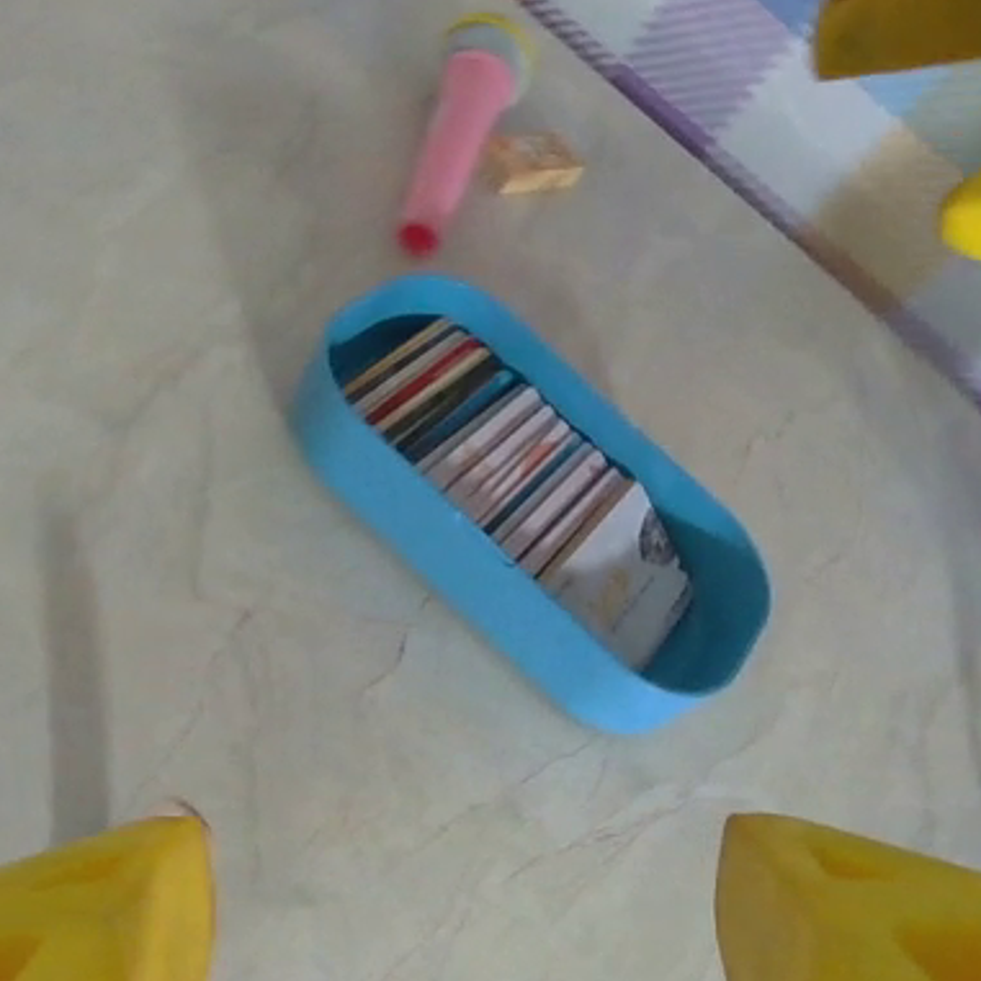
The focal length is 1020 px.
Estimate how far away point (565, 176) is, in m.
0.557
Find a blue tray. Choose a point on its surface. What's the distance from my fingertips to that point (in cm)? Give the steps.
Where the fingertips would meet: pixel (462, 872), depth ≈ 9.3 cm
Blue tray: pixel (374, 480), depth ≈ 34.9 cm
Forward = object depth - fingertip depth = 34.9 - 9.3 = 25.6 cm
Right of the fingertips ≈ -2.8 cm
Down from the fingertips ≈ -3.9 cm
Straight-line distance = sqrt(forward^2 + right^2 + down^2) = sqrt(25.6^2 + (-2.8)^2 + (-3.9)^2) = 26.0 cm
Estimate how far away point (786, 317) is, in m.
0.597
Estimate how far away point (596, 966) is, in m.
0.312
